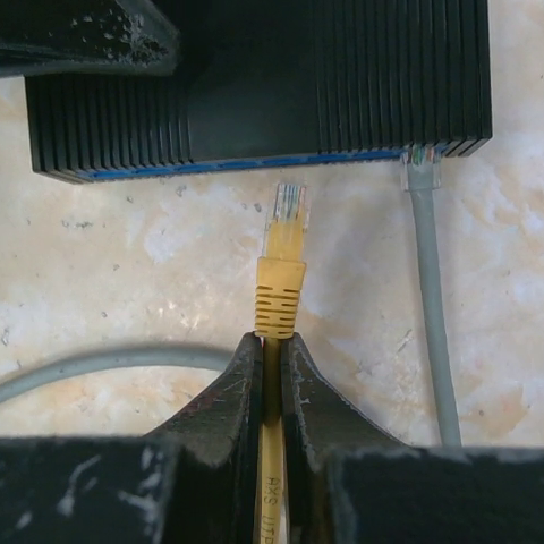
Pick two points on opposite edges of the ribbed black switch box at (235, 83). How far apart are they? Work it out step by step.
True size ~ 13.8 cm
Edges: (28, 98), (489, 65)
Size in pixels = sqrt((489 - 28)**2 + (98 - 65)**2) = 462 px
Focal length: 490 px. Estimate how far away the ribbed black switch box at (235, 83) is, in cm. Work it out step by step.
Depth = focal length * true size / size in pixels = 490 * 13.8 / 462 = 14.6 cm
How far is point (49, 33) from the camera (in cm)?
11.4
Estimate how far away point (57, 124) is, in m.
0.150
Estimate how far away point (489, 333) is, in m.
0.171
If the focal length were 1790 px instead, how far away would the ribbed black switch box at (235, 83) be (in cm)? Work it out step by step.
Depth = focal length * true size / size in pixels = 1790 * 13.8 / 462 = 53.5 cm
